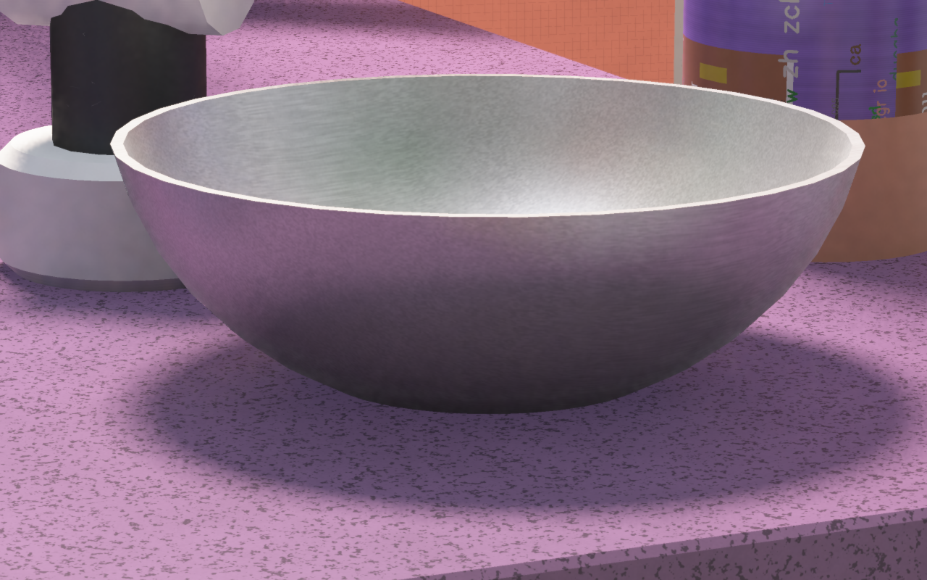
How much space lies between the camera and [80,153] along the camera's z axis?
1.02 metres

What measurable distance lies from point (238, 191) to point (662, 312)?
0.505 feet

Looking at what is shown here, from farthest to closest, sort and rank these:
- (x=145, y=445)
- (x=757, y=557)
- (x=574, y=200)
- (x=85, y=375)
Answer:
(x=574, y=200) → (x=85, y=375) → (x=145, y=445) → (x=757, y=557)

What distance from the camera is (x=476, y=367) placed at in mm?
864

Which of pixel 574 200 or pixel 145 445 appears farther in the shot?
pixel 574 200

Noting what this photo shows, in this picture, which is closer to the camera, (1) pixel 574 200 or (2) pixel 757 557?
(2) pixel 757 557

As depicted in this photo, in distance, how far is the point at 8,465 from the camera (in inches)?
33.49

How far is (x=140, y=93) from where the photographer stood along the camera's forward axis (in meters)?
1.02

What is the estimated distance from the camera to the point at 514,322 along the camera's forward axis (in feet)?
2.79

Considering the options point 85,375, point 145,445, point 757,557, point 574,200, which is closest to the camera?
point 757,557

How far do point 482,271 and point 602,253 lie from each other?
27 mm

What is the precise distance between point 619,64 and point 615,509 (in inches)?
120.74

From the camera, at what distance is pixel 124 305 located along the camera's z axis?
100.1 cm

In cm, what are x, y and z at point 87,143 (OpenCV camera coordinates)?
(-10.1, -3.9, 102.1)

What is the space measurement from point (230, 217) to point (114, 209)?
0.512 ft

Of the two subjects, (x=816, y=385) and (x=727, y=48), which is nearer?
(x=816, y=385)

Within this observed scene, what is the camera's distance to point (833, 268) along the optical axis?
1.05 metres

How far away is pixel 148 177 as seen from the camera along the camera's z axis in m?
0.88

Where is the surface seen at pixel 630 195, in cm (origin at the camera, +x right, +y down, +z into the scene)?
(4.4, -2.5, 99.1)

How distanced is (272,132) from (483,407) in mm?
131

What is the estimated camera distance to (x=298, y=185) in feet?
3.23

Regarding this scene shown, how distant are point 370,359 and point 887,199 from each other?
0.772 ft

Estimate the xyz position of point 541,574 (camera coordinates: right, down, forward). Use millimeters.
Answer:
(16, 58, 781)
